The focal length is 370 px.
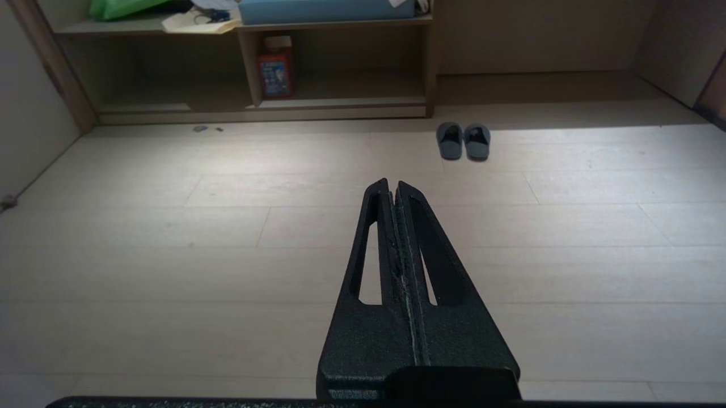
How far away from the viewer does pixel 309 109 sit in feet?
5.559

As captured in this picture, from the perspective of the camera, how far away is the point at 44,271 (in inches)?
41.11

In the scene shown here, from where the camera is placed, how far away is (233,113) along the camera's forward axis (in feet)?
5.621

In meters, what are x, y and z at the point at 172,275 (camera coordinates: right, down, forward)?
(-0.542, 0.198, 1.013)

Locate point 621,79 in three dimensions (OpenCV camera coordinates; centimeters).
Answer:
(136.0, -66.9, 193.7)

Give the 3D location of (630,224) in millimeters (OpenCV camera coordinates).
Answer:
(799, 61, 1101)

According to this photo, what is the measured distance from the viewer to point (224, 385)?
2.541 feet

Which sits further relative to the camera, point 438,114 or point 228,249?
point 438,114

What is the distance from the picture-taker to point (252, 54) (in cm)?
162.3

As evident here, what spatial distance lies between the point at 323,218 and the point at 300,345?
1.446 ft

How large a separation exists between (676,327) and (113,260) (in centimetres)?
147.5

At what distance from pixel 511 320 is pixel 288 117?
1306mm

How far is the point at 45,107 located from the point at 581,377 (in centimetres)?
207.0

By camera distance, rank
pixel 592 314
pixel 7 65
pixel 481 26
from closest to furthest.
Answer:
pixel 592 314 → pixel 7 65 → pixel 481 26

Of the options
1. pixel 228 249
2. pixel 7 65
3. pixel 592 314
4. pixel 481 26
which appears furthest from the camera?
pixel 481 26

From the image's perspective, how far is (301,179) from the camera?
1.352 meters

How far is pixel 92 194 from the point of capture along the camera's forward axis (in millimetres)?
1326

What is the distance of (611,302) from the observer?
35.15 inches

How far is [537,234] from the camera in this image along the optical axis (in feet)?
3.554

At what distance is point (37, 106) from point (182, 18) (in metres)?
0.681

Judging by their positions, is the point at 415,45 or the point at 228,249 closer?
the point at 228,249

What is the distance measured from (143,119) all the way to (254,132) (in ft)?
1.918

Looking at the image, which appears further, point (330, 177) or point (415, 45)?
point (415, 45)
